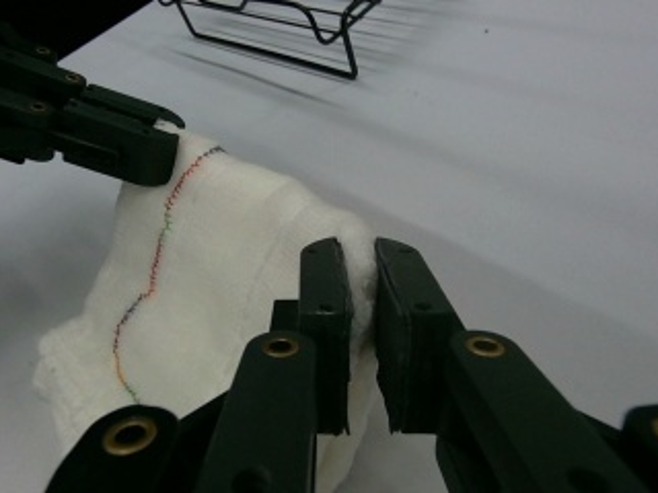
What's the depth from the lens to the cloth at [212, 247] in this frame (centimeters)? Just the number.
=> 16.1
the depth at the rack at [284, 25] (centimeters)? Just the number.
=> 36.9
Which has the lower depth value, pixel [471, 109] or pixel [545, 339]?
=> pixel [545, 339]
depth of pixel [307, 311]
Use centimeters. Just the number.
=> 7.7
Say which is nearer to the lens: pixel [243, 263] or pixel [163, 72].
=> pixel [243, 263]
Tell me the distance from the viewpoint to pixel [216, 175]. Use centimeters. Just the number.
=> 16.2
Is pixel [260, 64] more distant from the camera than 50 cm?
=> No
